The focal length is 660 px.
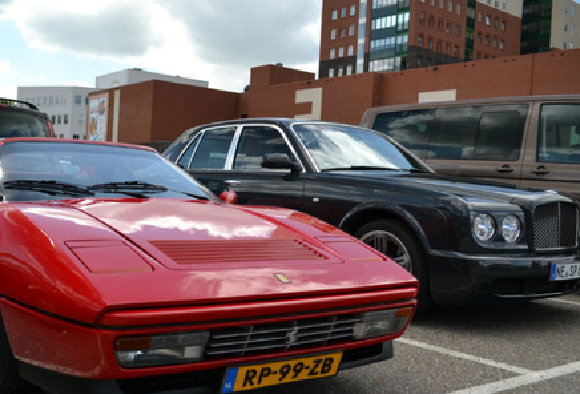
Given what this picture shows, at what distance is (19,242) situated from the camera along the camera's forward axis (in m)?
2.47

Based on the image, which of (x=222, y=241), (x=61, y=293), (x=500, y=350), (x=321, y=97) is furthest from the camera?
(x=321, y=97)

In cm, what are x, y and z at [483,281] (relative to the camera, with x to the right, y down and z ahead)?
(127, 56, 442)

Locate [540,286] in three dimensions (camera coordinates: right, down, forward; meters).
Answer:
(1.73, 0.63, 4.69)

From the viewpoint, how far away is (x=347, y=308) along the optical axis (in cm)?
259

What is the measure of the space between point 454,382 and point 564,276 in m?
1.82

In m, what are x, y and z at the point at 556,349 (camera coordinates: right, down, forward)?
(1.66, 0.95, 4.21)

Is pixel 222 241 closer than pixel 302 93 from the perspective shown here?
Yes

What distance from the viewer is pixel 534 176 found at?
261 inches

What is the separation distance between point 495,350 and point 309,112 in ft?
124

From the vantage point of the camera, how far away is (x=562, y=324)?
198 inches

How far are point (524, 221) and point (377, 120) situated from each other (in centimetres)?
360

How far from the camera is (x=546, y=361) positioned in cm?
390

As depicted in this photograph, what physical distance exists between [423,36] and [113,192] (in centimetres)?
7197

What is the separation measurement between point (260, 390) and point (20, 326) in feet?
3.94

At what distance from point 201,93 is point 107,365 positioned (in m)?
47.5

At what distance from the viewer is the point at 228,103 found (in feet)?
162

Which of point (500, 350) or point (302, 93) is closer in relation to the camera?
point (500, 350)

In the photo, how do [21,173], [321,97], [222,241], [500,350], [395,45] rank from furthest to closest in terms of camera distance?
[395,45]
[321,97]
[500,350]
[21,173]
[222,241]

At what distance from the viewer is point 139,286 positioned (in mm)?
2179

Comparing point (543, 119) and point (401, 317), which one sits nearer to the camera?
point (401, 317)

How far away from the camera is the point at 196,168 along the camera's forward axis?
6493 millimetres

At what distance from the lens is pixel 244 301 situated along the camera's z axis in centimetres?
231
